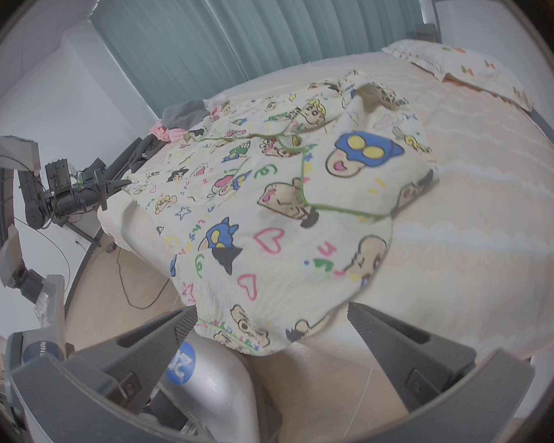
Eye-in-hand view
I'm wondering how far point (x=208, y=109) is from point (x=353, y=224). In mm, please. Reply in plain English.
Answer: A string stretched from point (x=353, y=224) to point (x=208, y=109) would measure 725 mm.
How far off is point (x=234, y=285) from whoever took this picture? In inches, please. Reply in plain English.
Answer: The z-distance from the camera to point (x=234, y=285) is 4.7 in.
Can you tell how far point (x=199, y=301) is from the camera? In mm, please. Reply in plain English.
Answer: Along the camera's viewing axis, point (x=199, y=301) is 140 mm out.
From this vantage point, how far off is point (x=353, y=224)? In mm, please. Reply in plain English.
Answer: In this image, the depth of point (x=353, y=224) is roughly 100 mm.
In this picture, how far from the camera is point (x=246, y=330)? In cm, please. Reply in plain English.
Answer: Measured from the camera, point (x=246, y=330) is 12.8 cm away.
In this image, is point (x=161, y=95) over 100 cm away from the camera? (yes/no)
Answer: Yes.
